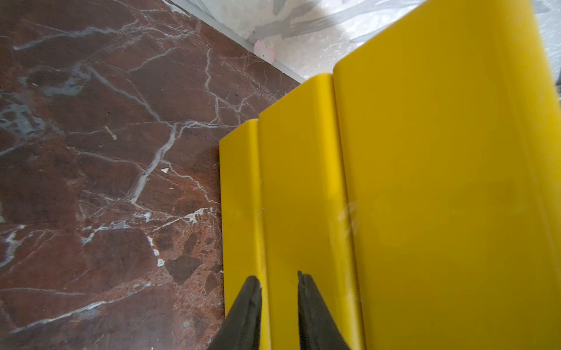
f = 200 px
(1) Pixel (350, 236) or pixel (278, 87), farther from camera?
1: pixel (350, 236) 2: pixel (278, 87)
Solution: 2
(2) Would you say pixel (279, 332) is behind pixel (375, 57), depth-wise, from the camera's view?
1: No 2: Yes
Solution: 2
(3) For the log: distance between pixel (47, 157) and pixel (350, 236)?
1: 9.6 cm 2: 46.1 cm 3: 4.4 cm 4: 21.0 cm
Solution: 4
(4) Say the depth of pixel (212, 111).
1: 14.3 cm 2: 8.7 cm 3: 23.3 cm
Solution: 3
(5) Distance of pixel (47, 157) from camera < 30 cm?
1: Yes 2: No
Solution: 1
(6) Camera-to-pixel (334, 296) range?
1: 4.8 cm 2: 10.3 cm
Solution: 2
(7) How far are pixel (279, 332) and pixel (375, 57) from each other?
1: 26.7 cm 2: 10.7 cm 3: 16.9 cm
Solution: 3
